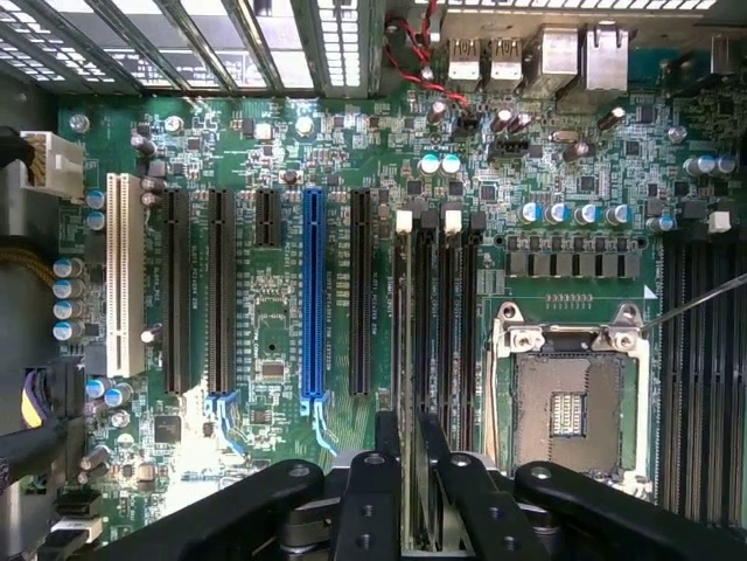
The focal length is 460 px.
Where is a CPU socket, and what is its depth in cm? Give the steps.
Position in the image: (569, 397)
Edge pixels: (511, 396), (649, 398)
Size in pixels = √((649 - 511)² + (398 - 396)²) = 138 px
Physical size ≈ 6.5 cm
Distance = focal length · physical size / size in pixels = 460 · 6.5 / 138 = 21.7 cm
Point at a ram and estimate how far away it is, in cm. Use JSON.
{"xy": [406, 351], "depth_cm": 20.7}
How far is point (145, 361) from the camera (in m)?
0.20
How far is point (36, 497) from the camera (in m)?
0.20
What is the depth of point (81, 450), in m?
0.20
